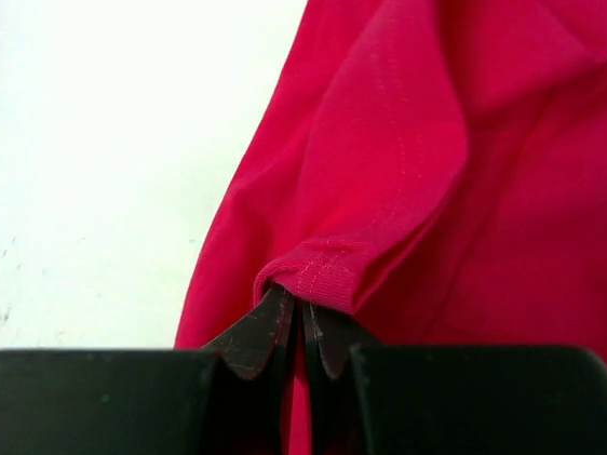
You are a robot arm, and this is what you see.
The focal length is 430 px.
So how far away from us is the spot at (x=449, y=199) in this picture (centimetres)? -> 14.0 centimetres
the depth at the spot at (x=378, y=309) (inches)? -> 5.8 inches
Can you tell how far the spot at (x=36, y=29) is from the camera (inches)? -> 12.6 inches
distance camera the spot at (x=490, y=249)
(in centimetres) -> 13.9 centimetres
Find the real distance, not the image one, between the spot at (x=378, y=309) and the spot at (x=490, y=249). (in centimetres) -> 4.2 centimetres
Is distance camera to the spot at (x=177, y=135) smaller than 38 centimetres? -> yes
